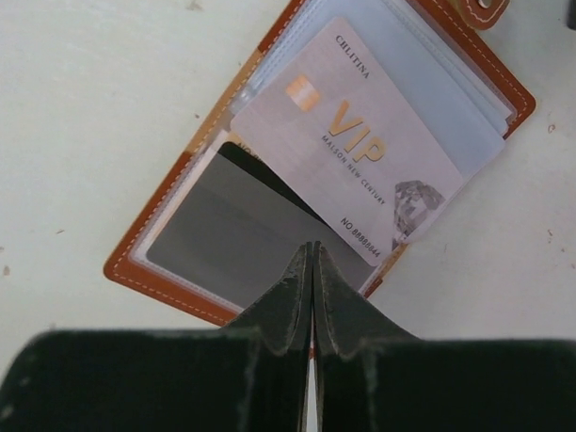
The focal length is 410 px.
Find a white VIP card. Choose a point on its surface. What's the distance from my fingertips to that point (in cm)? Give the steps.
Where the fingertips would meet: at (311, 252), depth ≈ 14.9 cm
White VIP card: at (330, 125), depth ≈ 14.8 cm
Forward = object depth - fingertip depth = 14.8 - 14.9 = -0.1 cm
Right of the fingertips ≈ 0.7 cm
Down from the fingertips ≈ -4.6 cm
Straight-line distance = √(forward² + right² + down²) = √((-0.1)² + 0.7² + (-4.6)²) = 4.7 cm
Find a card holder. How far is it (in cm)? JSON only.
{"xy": [222, 220], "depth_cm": 15.3}
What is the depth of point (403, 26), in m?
0.143
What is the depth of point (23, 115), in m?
0.133
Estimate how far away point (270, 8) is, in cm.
14.0
